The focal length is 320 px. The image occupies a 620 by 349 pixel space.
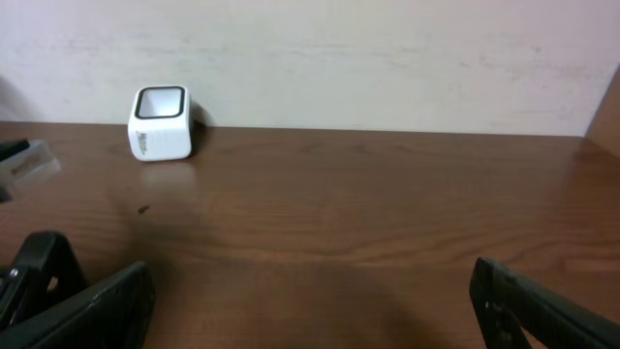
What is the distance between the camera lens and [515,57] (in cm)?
54.0

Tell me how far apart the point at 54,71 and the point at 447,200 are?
699 mm

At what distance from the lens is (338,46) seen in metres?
0.537

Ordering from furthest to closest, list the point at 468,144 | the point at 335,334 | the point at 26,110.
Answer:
1. the point at 26,110
2. the point at 468,144
3. the point at 335,334

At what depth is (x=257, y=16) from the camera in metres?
0.516

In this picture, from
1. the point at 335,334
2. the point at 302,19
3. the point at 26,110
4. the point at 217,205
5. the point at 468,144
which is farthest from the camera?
the point at 26,110

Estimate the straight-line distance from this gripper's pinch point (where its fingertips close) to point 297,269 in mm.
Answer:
224

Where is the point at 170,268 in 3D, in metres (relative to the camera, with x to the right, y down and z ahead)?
(-0.135, 0.094, 0.309)

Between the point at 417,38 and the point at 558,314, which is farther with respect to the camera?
the point at 417,38

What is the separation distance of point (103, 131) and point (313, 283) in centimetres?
51.5

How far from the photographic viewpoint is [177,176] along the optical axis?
45.2cm

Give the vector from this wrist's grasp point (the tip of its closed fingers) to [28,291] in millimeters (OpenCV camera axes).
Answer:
(-134, 22, 56)

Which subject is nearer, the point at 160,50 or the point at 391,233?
the point at 391,233

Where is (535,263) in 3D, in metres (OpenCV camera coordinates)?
(0.235, 0.093, 0.321)

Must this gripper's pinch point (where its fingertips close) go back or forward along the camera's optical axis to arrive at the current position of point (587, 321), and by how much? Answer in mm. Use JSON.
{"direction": "back", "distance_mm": 36}

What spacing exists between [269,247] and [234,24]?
0.386 m

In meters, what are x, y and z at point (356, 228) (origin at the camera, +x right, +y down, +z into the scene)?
(0.058, 0.064, 0.364)

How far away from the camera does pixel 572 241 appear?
1.146 ft

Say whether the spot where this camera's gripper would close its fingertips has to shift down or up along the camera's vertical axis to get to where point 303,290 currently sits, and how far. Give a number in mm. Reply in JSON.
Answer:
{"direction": "down", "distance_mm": 73}

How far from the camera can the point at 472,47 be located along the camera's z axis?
0.533 m

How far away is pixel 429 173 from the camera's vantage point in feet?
1.561

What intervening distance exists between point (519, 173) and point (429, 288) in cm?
30.5

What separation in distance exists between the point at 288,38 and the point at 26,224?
0.444m

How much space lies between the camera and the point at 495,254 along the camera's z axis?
33.1 centimetres

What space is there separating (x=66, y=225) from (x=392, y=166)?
0.438 m

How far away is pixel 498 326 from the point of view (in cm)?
8.2

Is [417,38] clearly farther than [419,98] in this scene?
No
